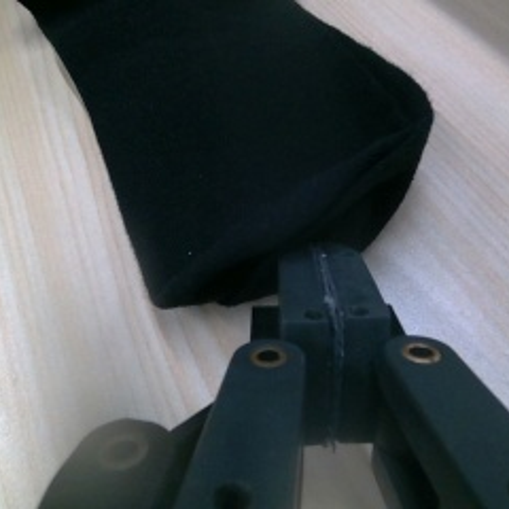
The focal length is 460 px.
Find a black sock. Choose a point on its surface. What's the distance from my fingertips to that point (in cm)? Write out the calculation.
Where the fingertips would meet: at (311, 280), depth ≈ 11.2 cm
Black sock: at (240, 136), depth ≈ 12.8 cm
Forward = object depth − fingertip depth = 12.8 − 11.2 = 1.6 cm
Right of the fingertips ≈ -1.8 cm
Down from the fingertips ≈ -3.9 cm
Straight-line distance = √(forward² + right² + down²) = √(1.6² + (-1.8)² + (-3.9)²) = 4.6 cm
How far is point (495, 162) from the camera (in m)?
0.128
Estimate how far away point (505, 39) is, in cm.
14.9
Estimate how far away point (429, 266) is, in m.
0.116
